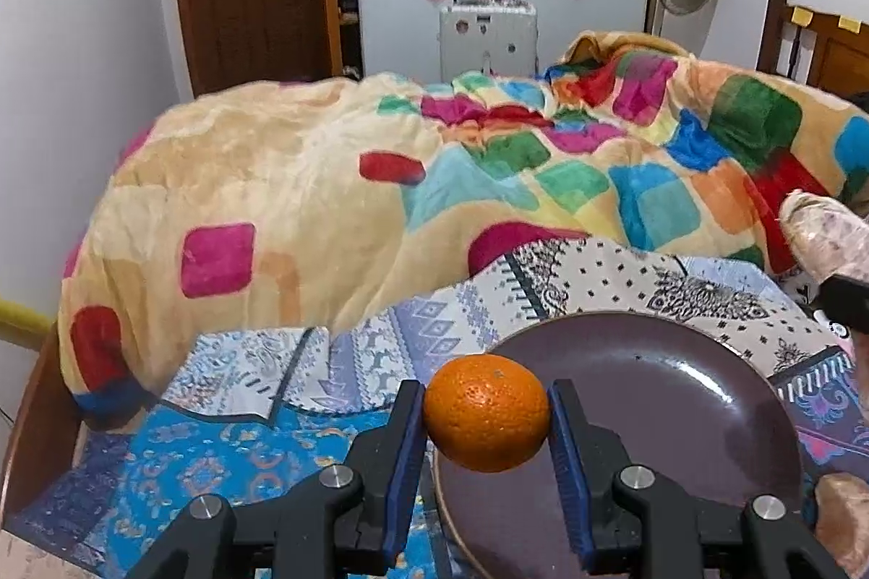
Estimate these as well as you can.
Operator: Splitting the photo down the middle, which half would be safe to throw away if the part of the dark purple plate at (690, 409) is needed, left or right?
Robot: left
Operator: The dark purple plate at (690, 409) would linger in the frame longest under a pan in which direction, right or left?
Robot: right
